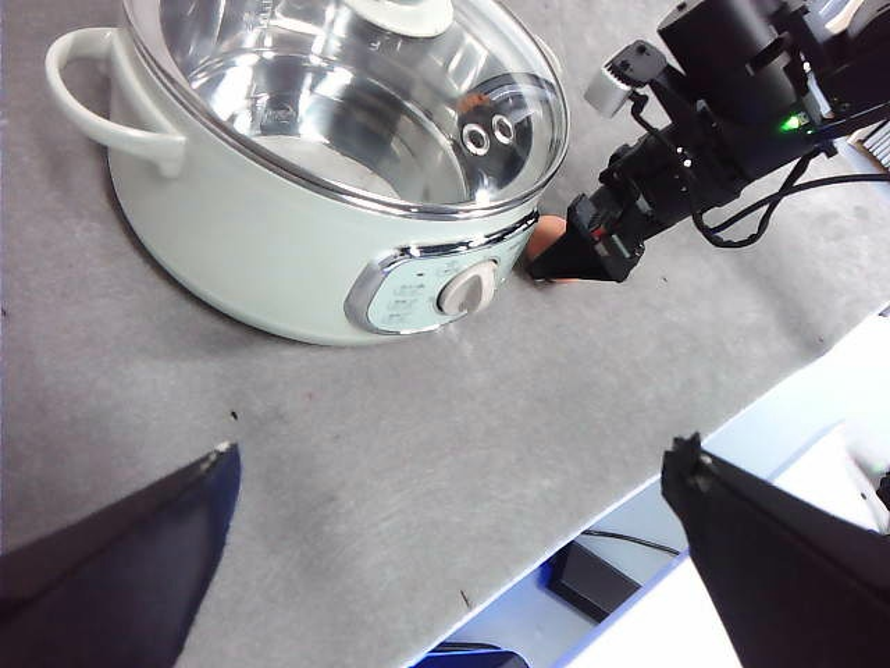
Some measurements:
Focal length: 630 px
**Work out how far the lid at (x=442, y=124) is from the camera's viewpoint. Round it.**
Roughly 44cm from the viewpoint.

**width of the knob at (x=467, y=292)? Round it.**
Around 3cm across.

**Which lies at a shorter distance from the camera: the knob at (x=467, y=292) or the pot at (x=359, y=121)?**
Going with the knob.

